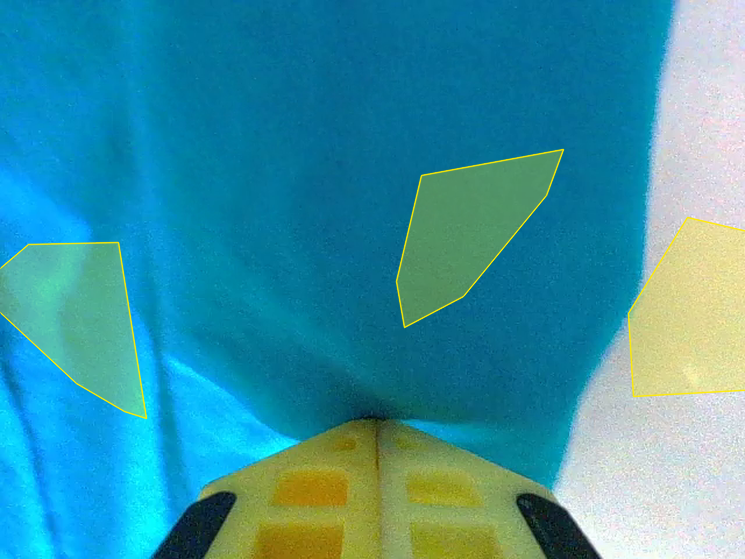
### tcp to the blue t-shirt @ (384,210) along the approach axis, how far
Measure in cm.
0.6

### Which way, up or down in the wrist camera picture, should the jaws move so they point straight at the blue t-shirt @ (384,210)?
up

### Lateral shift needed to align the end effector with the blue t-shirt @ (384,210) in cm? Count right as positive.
0.1

